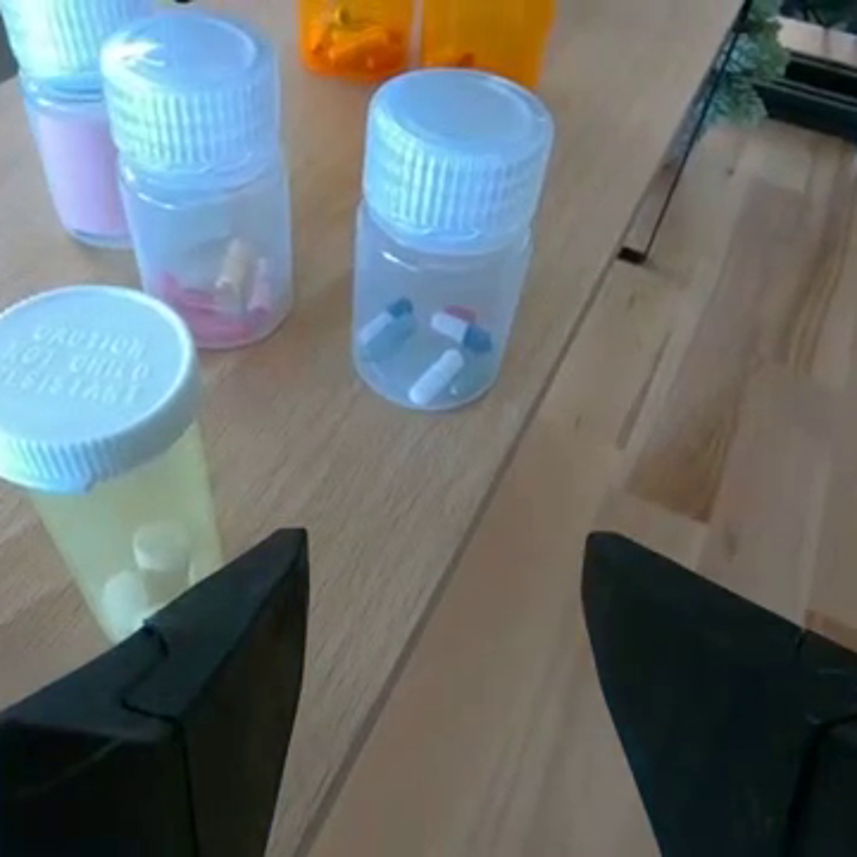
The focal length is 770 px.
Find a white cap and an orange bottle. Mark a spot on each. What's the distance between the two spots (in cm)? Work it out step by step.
White cap: pixel (77, 370), depth ≈ 8.9 cm
Orange bottle: pixel (484, 36), depth ≈ 23.4 cm
Offset in the image plane ≈ 13.1 cm
Depth offset = 23.4 - 8.9 = 14.5 cm
Distance = √(offset in the image plane² + depth offset²) = √(13.1² + 14.5²) = 19.5 cm
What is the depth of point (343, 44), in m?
0.251
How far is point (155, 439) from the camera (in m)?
0.089
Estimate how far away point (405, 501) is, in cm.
15.3
